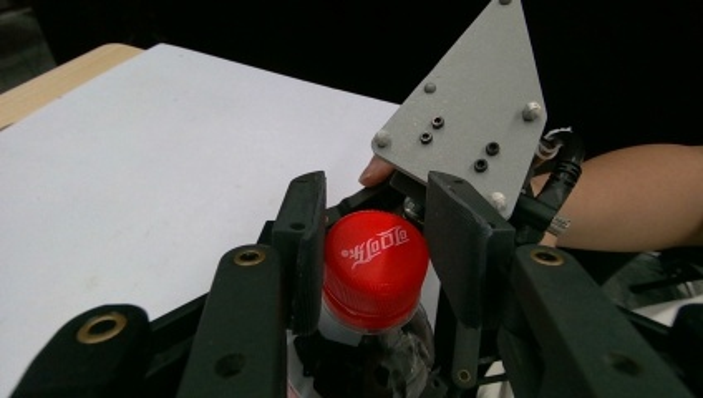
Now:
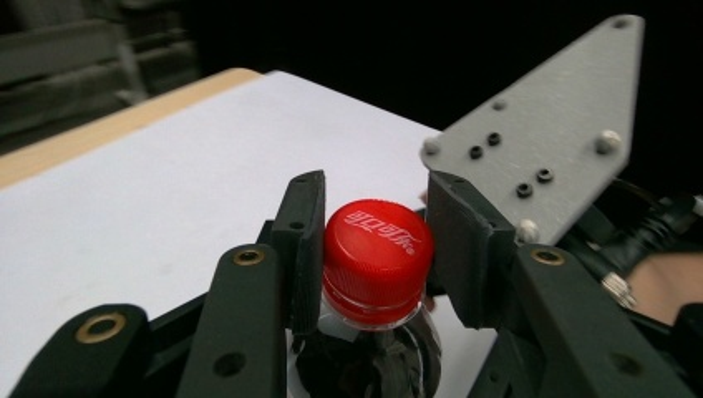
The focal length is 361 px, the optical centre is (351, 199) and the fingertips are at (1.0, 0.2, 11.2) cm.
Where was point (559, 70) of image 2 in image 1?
[470, 49]
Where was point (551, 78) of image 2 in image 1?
[466, 57]
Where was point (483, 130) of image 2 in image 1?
[424, 114]
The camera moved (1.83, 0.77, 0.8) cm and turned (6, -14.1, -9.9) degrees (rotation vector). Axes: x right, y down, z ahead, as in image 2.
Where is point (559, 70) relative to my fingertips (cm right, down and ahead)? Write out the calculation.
Same point in image 1: (470, 49)
Lens distortion: small
With the camera's turn undone = (470, 49) rotated by (-6, 14.1, 9.9) degrees = (597, 108)
Disparity in x = 597 - 559 = 38 px
Pixels from centre = 597 - 351 = 246 px
Depth = (focal length * move right - pixels from centre * move ahead) / disparity = (361 * 1.83 - 246 * 0.8) / 38 = (660.63 - 196.8) / 38 = 463.83 / 38 = 12.2 cm
Right of the camera = (x - centre x) * depth / focal length = (559 - 351) * 12.2 / 361 = 7.0 cm
Down from the camera = (y - centre y) * depth / focal length = (70 - 199) * 12.2 / 361 = -4.4 cm
Offset = (right, down, depth) - fingertips = (7.0, -4.4, 12.2) - (1.0, 0.2, 11.2) = (6.0, -4.6, 1.0) cm
Between the fingers? no
